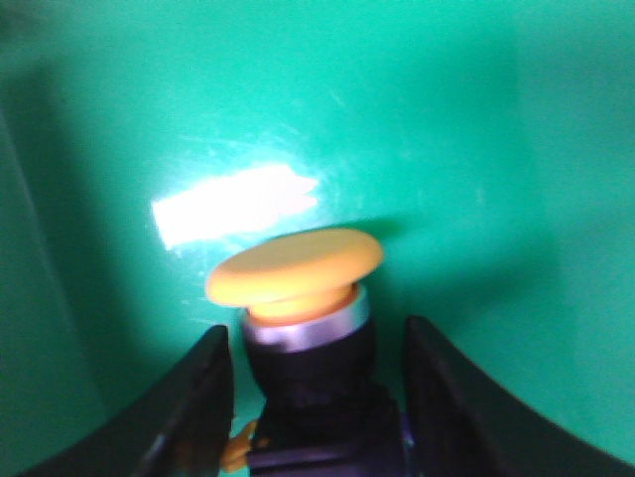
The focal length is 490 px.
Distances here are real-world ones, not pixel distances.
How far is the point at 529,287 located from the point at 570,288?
10mm

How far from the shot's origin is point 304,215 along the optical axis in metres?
0.132

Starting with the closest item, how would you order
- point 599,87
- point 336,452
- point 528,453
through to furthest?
point 528,453
point 336,452
point 599,87

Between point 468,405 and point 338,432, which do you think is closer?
point 468,405

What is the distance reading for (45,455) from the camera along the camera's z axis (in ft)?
0.367

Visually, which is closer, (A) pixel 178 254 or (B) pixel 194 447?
(B) pixel 194 447

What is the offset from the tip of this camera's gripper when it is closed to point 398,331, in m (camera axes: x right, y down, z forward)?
(0.020, -0.004, 0.015)

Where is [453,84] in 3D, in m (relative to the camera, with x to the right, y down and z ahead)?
(0.036, -0.036, 0.125)

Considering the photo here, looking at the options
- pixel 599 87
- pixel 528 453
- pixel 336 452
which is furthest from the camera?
pixel 599 87

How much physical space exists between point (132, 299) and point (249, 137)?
0.056m

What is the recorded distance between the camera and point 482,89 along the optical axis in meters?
0.125

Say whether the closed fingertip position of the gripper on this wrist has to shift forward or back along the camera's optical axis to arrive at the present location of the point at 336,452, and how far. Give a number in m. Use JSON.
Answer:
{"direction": "back", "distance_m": 0.020}

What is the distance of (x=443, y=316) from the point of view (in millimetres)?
131

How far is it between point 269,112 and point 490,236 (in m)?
0.067

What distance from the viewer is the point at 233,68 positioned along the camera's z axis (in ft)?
0.427

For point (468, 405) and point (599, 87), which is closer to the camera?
point (468, 405)

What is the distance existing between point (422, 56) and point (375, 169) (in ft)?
0.101

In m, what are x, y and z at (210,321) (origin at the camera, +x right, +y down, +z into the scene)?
(-0.029, 0.026, 0.136)

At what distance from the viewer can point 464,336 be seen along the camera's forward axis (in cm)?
13.1

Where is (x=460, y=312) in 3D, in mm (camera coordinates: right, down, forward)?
(39, 23, 131)

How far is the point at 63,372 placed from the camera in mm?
127

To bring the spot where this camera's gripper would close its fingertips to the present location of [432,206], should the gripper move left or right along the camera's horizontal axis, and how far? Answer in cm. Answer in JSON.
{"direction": "right", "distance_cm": 2.8}

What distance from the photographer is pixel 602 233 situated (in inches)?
4.93

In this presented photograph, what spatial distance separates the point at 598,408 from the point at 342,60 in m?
0.114

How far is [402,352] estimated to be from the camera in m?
0.096

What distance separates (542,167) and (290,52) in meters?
0.071

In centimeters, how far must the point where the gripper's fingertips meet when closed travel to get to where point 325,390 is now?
1.2
